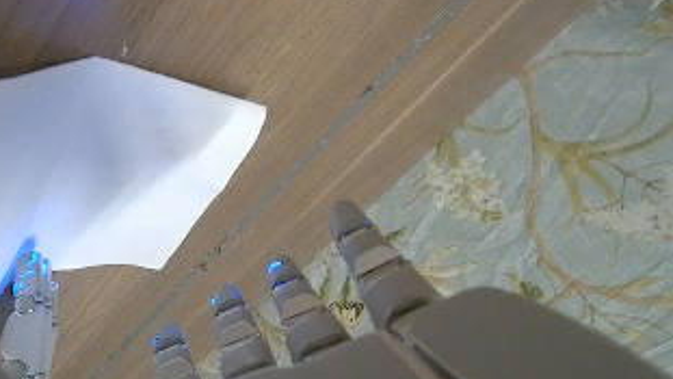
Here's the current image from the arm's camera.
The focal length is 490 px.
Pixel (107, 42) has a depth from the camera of 7.4 in.
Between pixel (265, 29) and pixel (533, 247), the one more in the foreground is pixel (265, 29).
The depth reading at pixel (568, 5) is 21.8 in.
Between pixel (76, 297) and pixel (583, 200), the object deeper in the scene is pixel (583, 200).
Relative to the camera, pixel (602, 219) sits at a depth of 23.4 in.
